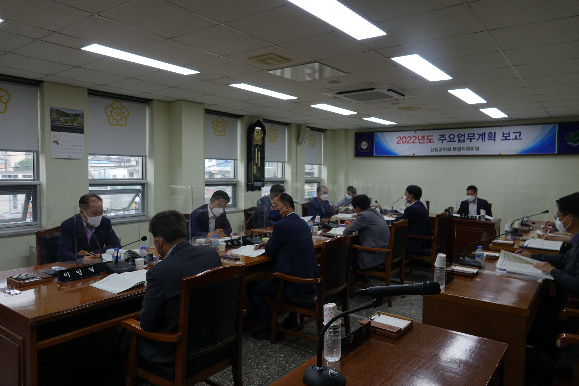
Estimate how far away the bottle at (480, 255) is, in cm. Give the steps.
Opposite edges: (481, 246), (482, 268)
Physical size parallel to the image plane ≈ 16.0 cm
Apparent size = √((482 − 481)² + (268 − 246)²) = 22 px
Focal length ≈ 390 px
Distance = focal length × physical size ÷ apparent size = 390 × 16.0 ÷ 22 = 283.6 cm
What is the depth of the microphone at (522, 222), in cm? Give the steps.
Opposite edges: (512, 235), (546, 209)
Physical size parallel to the image plane ≈ 48.5 cm
Apparent size = √((546 − 512)² + (235 − 209)²) = 43 px
Distance = focal length × physical size ÷ apparent size = 390 × 48.5 ÷ 43 = 439.9 cm
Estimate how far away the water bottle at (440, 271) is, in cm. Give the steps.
Opposite edges: (443, 253), (441, 290)
Physical size parallel to the image plane ≈ 21.9 cm
Apparent size = √((443 − 441)² + (290 − 253)²) = 37 px
Distance = focal length × physical size ÷ apparent size = 390 × 21.9 ÷ 37 = 230.8 cm
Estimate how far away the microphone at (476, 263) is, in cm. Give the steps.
Opposite edges: (458, 263), (512, 231)
Physical size parallel to the image plane ≈ 46.6 cm
Apparent size = √((512 − 458)² + (263 − 231)²) = 63 px
Distance = focal length × physical size ÷ apparent size = 390 × 46.6 ÷ 63 = 288.5 cm
